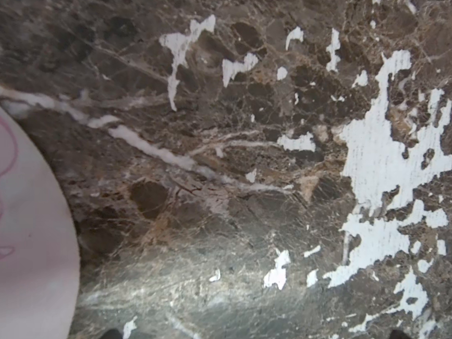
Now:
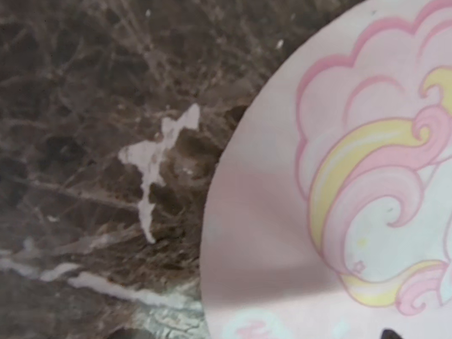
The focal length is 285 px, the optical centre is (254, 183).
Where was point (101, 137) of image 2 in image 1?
[149, 24]
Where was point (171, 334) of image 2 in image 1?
[180, 192]
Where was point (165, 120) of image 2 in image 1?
[193, 21]
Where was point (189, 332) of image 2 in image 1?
[193, 193]
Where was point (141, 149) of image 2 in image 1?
[175, 38]
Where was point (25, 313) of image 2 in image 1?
[71, 153]
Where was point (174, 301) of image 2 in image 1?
[185, 163]
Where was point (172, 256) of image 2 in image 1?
[188, 124]
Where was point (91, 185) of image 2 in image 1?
[137, 57]
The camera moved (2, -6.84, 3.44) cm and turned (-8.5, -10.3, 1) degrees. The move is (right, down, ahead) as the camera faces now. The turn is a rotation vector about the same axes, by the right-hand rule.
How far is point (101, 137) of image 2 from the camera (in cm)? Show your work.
Same point in image 1: (149, 24)
Lens distortion: small, but non-square pixels can throw off triangulation
Estimated depth ≈ 8.3 cm
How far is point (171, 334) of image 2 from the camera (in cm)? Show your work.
Same point in image 1: (180, 192)
Lens distortion: small, but non-square pixels can throw off triangulation
Estimated depth ≈ 10.5 cm
